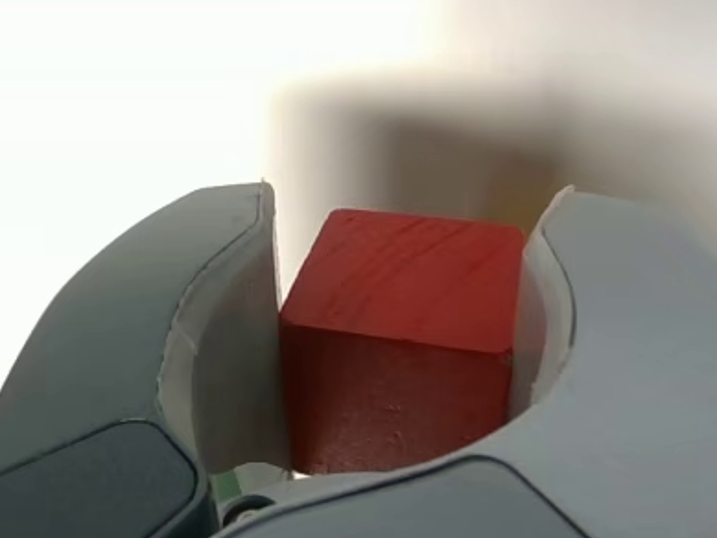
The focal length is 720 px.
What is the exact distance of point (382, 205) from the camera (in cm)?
21.7

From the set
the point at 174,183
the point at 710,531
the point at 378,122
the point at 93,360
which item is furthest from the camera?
the point at 174,183

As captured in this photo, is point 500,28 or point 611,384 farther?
point 500,28

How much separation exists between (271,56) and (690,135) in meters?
0.110

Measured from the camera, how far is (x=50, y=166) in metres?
0.231

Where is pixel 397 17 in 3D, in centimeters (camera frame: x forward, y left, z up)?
(18.6, -1.0, 6.5)

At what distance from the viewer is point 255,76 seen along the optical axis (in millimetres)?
201

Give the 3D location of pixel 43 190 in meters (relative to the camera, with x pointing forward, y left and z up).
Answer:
(0.237, 0.109, 0.027)

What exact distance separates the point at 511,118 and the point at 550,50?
0.78 inches

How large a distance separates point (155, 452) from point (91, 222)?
187 mm

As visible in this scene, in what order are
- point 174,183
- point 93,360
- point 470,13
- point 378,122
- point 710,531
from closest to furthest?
point 710,531 → point 93,360 → point 470,13 → point 378,122 → point 174,183

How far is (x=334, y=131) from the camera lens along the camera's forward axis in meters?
0.206

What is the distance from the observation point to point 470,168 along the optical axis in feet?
0.675

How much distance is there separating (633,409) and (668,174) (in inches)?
5.61

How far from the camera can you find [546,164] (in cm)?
20.1

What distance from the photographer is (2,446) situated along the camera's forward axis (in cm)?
7.3

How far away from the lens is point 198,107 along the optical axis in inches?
8.25

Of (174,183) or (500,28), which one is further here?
(174,183)

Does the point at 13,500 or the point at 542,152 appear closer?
the point at 13,500

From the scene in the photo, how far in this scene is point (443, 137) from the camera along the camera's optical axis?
20.2 centimetres

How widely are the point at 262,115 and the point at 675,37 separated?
4.22 inches

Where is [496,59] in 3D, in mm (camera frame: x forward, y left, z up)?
(188, -35, 54)

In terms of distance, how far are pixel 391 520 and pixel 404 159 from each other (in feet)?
0.510
